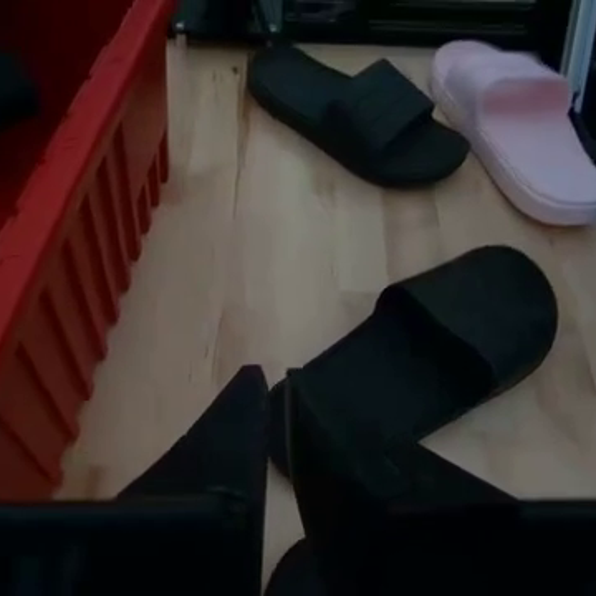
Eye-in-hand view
(1) Nudge the pink slide @ 500,96 a little rightward in the picture: are the black slide @ 361,115 and the pink slide @ 500,96 then closer together or further apart?
Solution: Further apart.
(2) Putting the black slide @ 361,115 into the spot the pink slide @ 500,96 currently occupies means moving it which way in the image, right or left?
Solution: Right.
